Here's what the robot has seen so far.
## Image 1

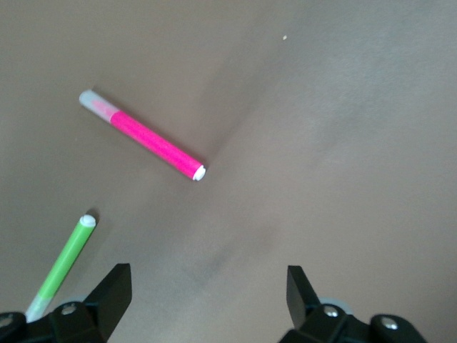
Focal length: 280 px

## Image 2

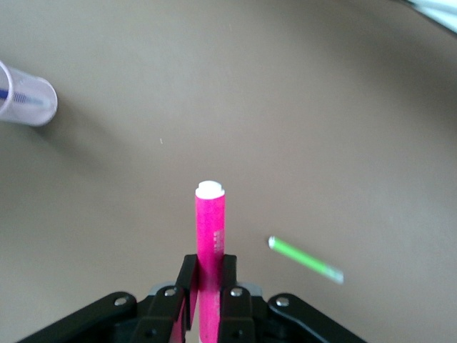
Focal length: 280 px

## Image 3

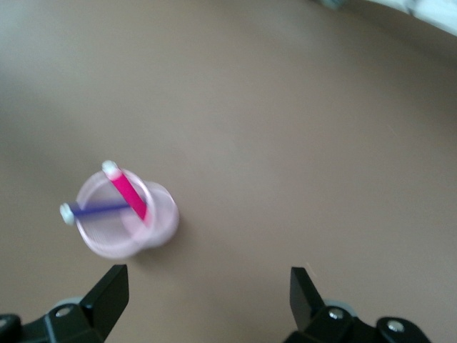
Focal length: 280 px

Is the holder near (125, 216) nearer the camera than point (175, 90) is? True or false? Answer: true
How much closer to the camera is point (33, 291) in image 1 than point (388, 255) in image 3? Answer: 2.5 inches
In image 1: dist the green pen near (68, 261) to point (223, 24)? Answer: 10.6 inches
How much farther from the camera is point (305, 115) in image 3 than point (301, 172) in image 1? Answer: 5.9 inches
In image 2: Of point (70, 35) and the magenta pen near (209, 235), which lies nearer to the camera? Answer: the magenta pen near (209, 235)
